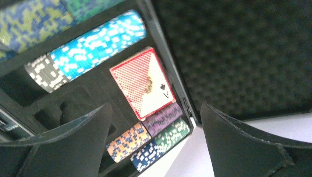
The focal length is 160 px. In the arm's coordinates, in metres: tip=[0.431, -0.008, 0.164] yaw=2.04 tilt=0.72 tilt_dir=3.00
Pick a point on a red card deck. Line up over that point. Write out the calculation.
Red card deck: at (141, 81)
Where the gripper would land: (127, 82)
Offset right in the image ~ 0.021 m
Offset up in the image ~ -0.001 m
Image right, in the arm's axes = (cos(yaw), sin(yaw)) = (cos(2.04), sin(2.04)) = (-0.452, 0.892)
Image up, in the arm's axes = (-sin(yaw), cos(yaw)) = (-0.892, -0.452)
Move = offset right * image right + offset up * image up = 0.021 * (-0.452, 0.892) + (-0.001) * (-0.892, -0.452) = (-0.009, 0.019) m
Target = tip + move = (0.431, -0.008) + (-0.009, 0.019) = (0.422, 0.011) m
Distance to move = sqrt((-0.009)**2 + 0.019**2) = 0.021 m
Lined up already (within 0.02 m)? 0.021 >= 0.02, so no
